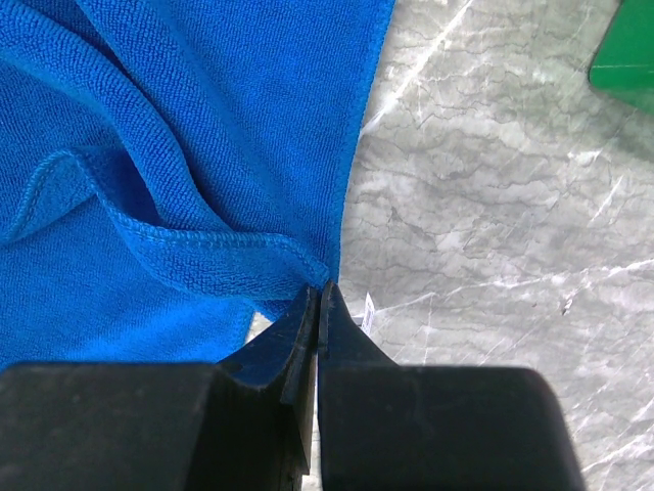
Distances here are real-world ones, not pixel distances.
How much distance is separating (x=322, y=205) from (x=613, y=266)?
6.82 inches

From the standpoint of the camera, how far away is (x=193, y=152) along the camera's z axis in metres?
0.139

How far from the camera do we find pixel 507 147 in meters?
0.186

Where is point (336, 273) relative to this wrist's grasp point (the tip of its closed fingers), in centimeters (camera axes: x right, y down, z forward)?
(0.6, -0.6, 1.6)

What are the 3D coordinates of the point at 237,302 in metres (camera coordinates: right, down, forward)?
(-0.045, 0.027, 0.184)

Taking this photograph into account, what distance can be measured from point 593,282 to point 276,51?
8.09 inches

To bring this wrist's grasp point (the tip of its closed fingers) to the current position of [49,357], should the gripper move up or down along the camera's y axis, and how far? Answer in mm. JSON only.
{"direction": "down", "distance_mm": 33}

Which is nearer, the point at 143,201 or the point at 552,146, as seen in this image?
the point at 143,201

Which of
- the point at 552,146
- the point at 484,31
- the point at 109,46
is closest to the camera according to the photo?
the point at 109,46

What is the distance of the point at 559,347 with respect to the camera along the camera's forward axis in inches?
9.33

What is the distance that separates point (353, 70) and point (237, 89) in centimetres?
4.5

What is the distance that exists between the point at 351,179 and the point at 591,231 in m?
0.135

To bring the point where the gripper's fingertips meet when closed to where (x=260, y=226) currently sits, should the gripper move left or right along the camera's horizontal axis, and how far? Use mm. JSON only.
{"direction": "left", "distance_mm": 23}

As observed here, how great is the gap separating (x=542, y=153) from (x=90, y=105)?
7.46 inches

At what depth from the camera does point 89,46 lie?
125mm

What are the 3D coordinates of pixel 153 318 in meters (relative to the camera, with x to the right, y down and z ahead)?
(-0.081, 0.033, 0.178)

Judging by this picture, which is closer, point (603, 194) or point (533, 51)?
point (533, 51)

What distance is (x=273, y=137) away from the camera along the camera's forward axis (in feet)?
0.522

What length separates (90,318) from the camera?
0.572ft

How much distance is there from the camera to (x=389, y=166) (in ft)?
0.590

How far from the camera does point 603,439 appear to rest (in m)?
0.275

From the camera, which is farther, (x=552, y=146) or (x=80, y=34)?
(x=552, y=146)

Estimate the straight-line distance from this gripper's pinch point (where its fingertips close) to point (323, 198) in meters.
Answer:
0.040

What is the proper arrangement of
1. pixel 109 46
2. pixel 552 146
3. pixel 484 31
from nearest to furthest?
pixel 109 46, pixel 484 31, pixel 552 146

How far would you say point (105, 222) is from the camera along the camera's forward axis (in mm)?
160

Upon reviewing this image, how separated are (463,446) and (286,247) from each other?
0.396ft

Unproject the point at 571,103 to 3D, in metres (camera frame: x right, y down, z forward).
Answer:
(0.109, -0.065, 0.184)
